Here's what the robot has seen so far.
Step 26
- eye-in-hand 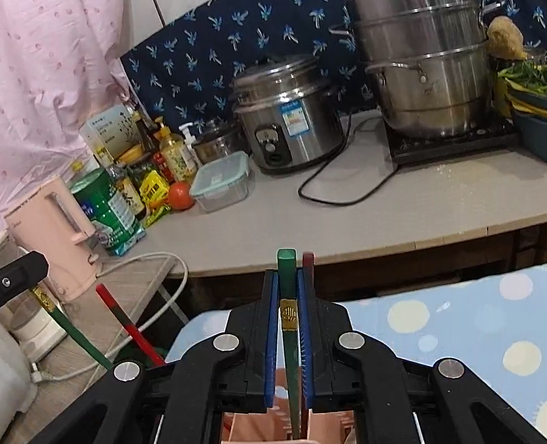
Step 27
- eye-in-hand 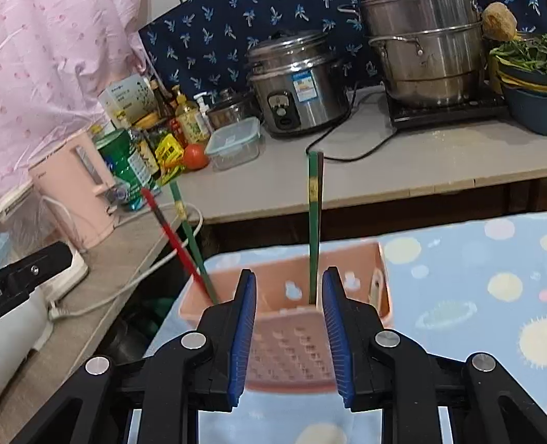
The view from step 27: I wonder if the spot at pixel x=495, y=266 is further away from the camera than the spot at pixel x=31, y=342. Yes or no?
No.

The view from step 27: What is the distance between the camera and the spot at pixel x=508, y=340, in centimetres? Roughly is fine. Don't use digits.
Twenty-six centimetres.

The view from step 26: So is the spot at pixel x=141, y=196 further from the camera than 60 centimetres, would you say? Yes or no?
Yes.

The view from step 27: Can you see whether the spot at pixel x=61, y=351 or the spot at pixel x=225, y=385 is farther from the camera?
The spot at pixel x=61, y=351.

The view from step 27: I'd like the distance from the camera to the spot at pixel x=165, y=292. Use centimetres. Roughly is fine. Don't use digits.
Seventy-nine centimetres.

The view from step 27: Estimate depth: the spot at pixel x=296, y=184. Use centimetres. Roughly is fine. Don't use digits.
Sixty-three centimetres.

